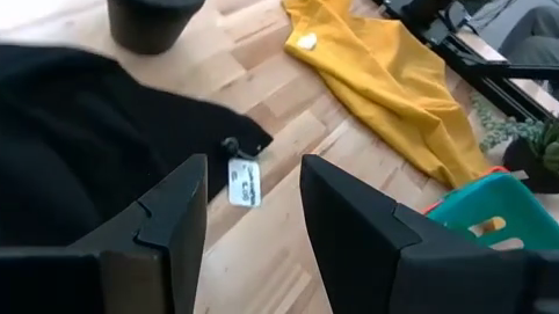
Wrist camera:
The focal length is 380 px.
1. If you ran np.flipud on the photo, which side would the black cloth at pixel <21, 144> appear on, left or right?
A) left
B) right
A)
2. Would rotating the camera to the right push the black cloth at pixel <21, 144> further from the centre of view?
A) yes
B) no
A)
